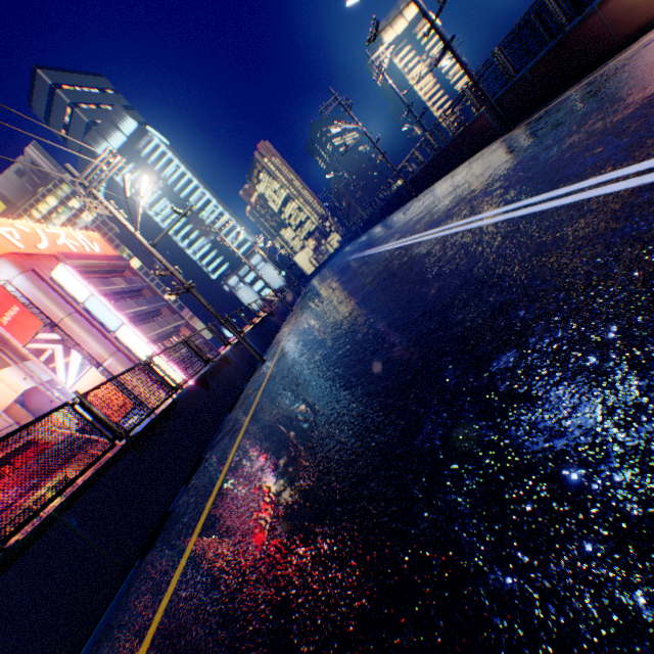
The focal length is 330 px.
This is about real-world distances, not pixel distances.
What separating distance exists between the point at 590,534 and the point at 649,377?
0.74 meters

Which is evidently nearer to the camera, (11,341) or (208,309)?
(208,309)

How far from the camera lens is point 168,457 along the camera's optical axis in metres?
6.44

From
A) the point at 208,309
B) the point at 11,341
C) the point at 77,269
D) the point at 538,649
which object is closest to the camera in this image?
the point at 538,649

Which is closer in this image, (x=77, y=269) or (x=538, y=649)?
(x=538, y=649)

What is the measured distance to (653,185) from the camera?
8.31 feet

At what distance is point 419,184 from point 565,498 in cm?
2597

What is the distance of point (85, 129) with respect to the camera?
255 feet

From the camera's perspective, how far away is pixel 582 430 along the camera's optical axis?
144 cm

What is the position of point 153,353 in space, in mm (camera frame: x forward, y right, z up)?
(28797, -15253, -2295)

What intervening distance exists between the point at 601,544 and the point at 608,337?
3.55 ft

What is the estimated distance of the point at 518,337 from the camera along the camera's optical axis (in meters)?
2.29

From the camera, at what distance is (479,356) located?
2.46 m

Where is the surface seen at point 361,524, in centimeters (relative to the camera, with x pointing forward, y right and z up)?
(199, 21, -120)

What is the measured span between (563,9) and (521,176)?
297 inches

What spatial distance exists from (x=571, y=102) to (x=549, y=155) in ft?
13.5

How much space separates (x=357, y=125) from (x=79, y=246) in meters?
30.4

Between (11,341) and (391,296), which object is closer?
(391,296)

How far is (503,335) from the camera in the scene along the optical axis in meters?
2.44

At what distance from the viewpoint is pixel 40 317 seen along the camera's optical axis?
85.3 ft

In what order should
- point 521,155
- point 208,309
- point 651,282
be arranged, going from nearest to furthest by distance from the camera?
point 651,282 → point 521,155 → point 208,309

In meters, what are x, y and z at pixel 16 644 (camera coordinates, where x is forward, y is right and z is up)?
(3.22, -3.06, -3.13)

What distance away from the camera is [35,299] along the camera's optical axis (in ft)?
84.4
